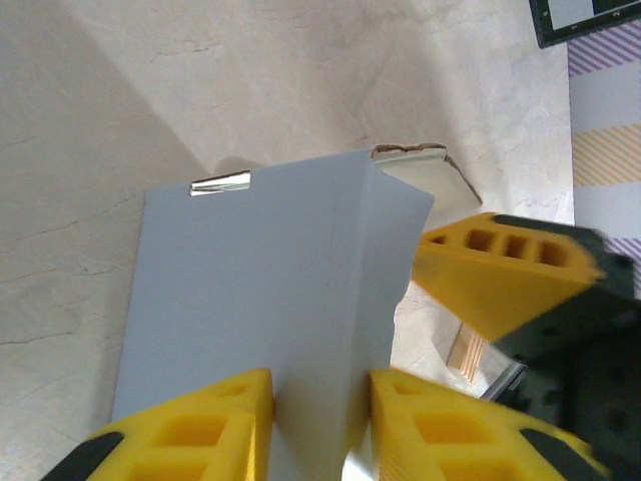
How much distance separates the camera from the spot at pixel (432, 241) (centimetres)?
The spot at pixel (432, 241) sits about 14.7 cm away.
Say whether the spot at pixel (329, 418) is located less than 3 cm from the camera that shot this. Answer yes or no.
no
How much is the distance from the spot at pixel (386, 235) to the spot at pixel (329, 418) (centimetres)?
They're about 4.0 cm apart.
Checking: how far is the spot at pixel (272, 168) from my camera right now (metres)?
Around 0.104 m.
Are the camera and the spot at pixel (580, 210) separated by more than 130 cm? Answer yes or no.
no
